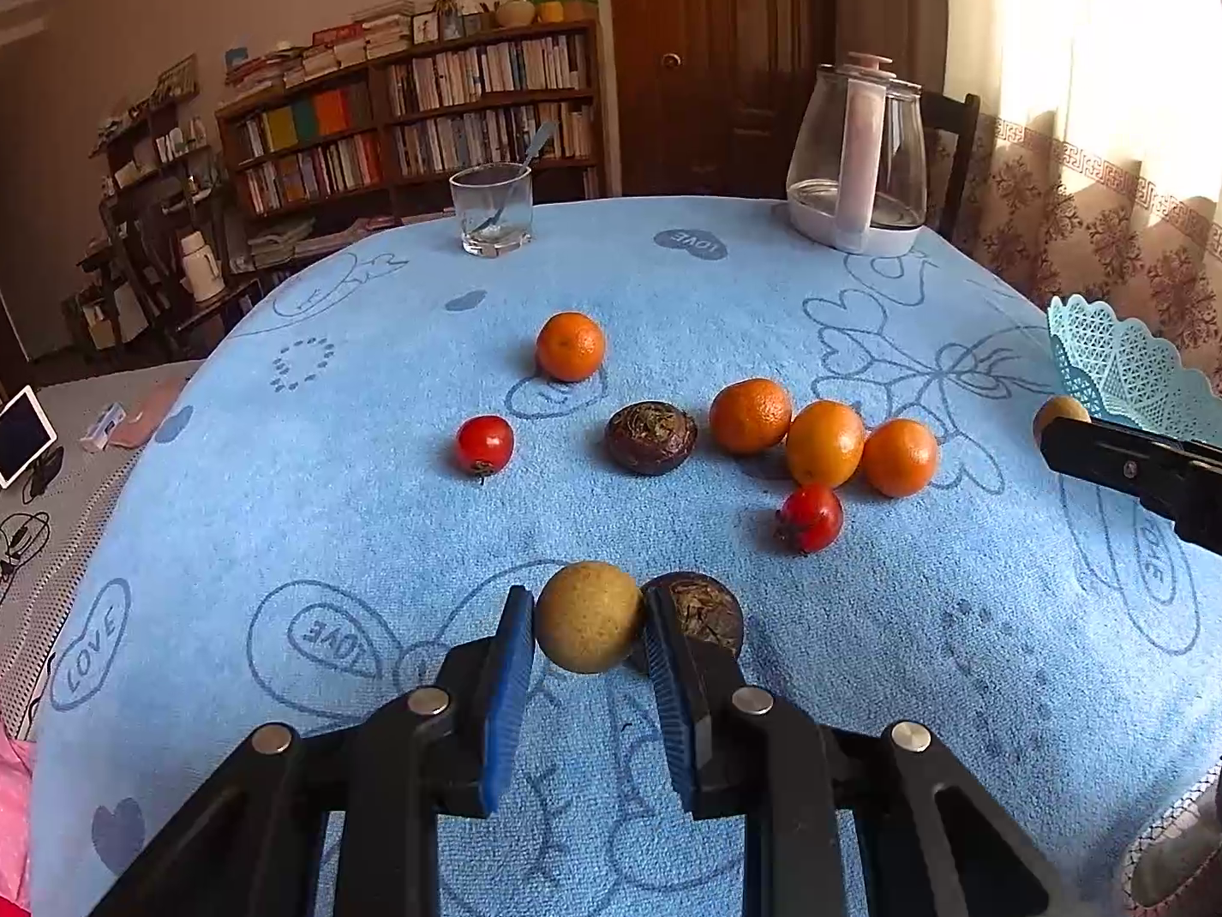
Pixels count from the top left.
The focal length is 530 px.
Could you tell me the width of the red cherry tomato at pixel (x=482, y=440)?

1.1 in

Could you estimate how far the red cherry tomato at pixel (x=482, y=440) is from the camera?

9.4 in

